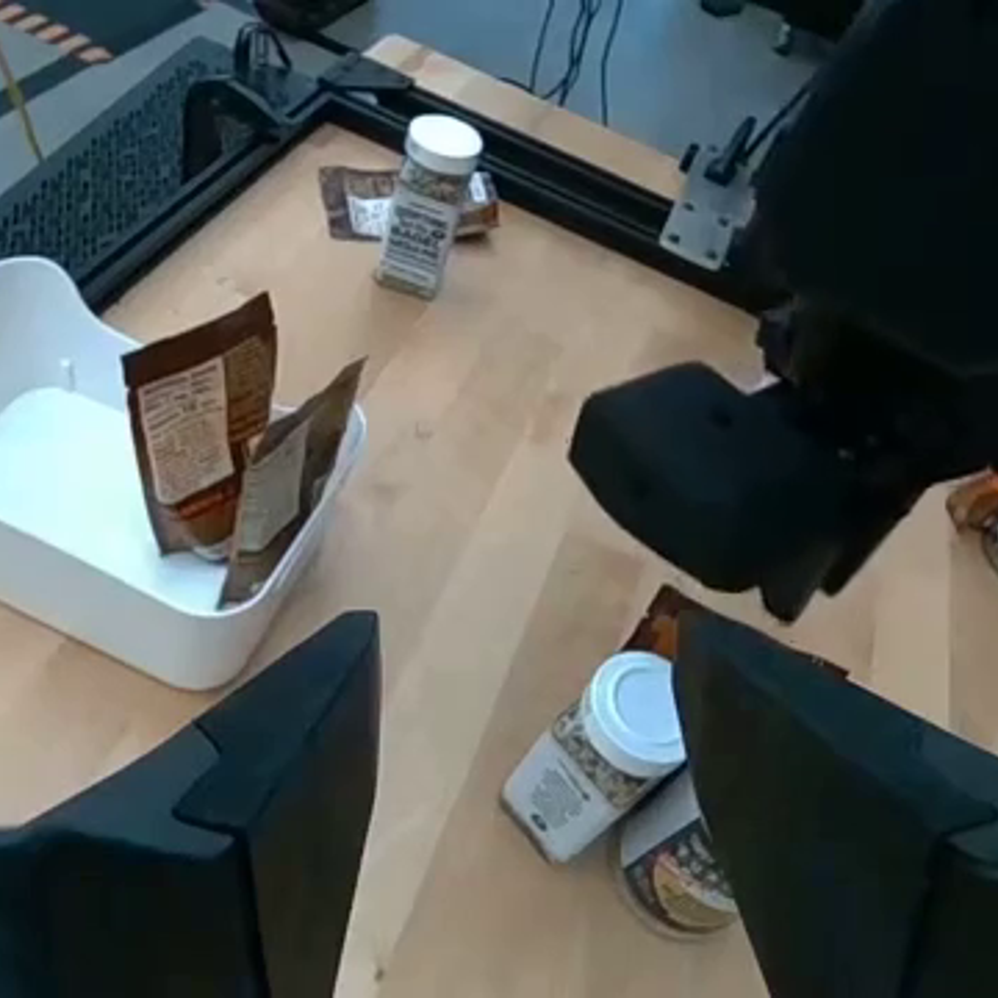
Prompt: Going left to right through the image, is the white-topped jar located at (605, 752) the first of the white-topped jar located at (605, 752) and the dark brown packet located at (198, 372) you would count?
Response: No.

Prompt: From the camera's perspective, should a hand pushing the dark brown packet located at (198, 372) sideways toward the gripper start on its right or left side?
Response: Left.

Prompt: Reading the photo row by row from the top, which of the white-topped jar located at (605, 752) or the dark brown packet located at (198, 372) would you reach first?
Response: The dark brown packet.

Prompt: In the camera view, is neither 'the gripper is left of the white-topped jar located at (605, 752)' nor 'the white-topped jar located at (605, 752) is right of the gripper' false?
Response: Yes.

